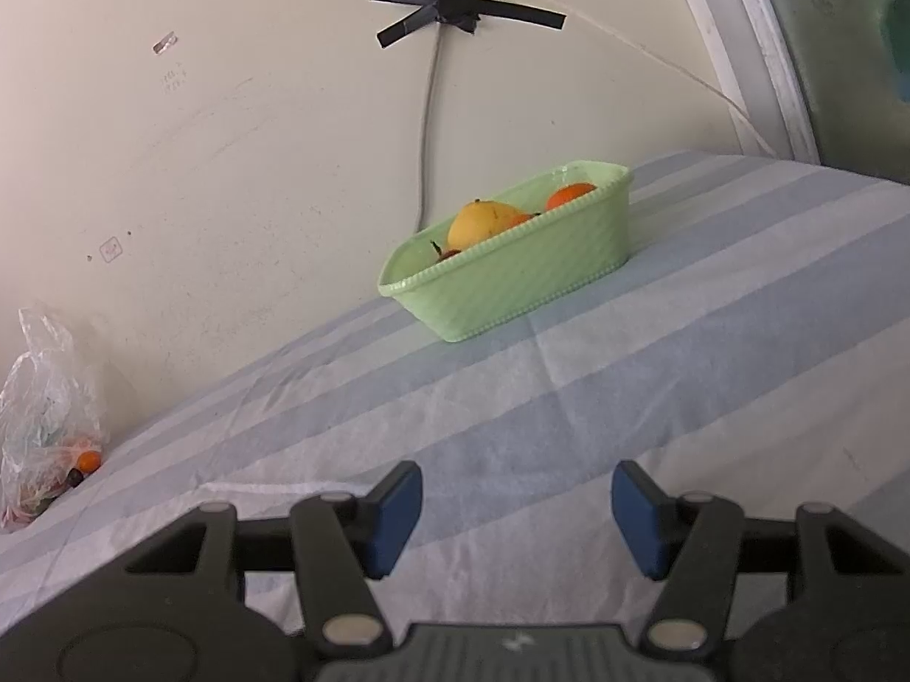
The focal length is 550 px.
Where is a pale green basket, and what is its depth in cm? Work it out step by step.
Position in the image: (532, 263)
Edge pixels: (402, 304), (627, 199)
Size in the image = √((627 - 402)² + (304 - 199)²) = 248 px
Real size ≈ 14.6 cm
Depth = focal length · real size / size in the image = 550 · 14.6 / 248 = 32.4 cm
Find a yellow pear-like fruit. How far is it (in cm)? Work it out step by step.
Position in the image: (479, 220)
Edge pixels: (448, 235), (511, 205)
Size in the image = √((511 - 448)² + (235 - 205)²) = 70 px
Real size ≈ 5.0 cm
Depth = focal length · real size / size in the image = 550 · 5.0 / 70 = 39.3 cm
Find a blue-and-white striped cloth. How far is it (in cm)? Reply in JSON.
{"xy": [888, 353], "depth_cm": 16.4}
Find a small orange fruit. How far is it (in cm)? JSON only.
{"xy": [573, 190], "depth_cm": 33.1}
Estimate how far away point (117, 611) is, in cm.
4.9
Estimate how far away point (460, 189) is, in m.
0.58
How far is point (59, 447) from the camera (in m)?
0.51
